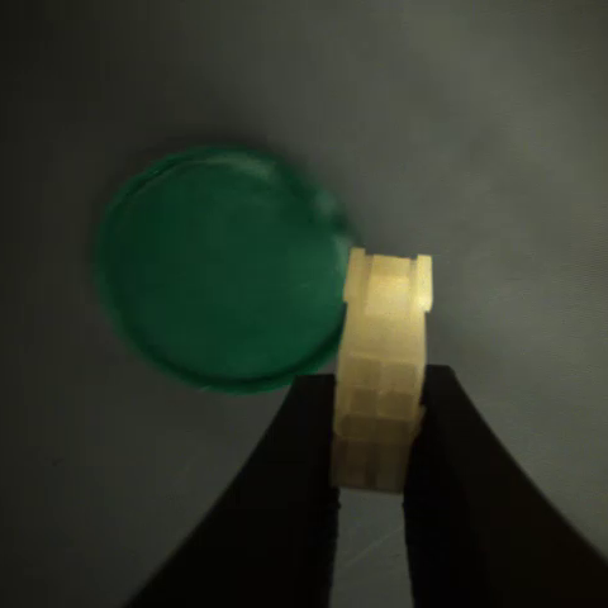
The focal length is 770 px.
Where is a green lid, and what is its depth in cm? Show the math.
Pixel: (223, 250)
Opposite edges: (209, 386), (234, 148)
Span in the image = sqrt((234 - 209)^2 + (386 - 148)^2) = 239 px
Actual span ≈ 7.3 cm
Distance from the camera = focal length * actual span / span in the image = 770 * 7.3 / 239 = 23.5 cm
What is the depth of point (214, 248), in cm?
22.1
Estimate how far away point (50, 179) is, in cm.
21.2
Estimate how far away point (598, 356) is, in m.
0.241
